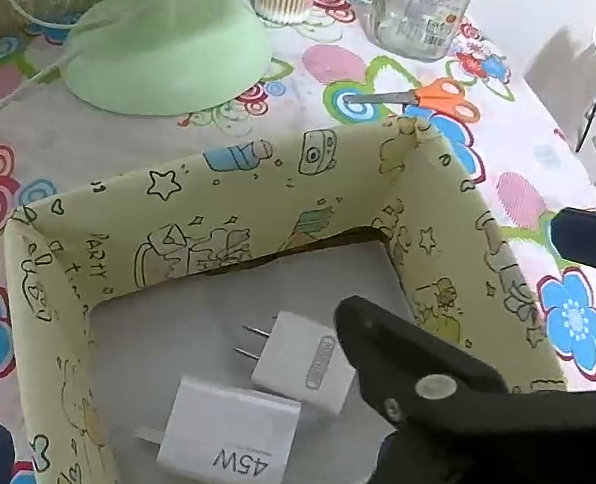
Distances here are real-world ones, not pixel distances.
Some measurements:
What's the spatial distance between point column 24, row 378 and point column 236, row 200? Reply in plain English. Point column 236, row 200 lies at a distance from point column 24, row 378 of about 11.3 cm.
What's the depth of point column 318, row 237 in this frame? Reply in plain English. The depth of point column 318, row 237 is 25.3 cm.
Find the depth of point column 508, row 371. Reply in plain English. Seen from the camera, point column 508, row 371 lies at a depth of 18.4 cm.
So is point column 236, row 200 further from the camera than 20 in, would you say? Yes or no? No.
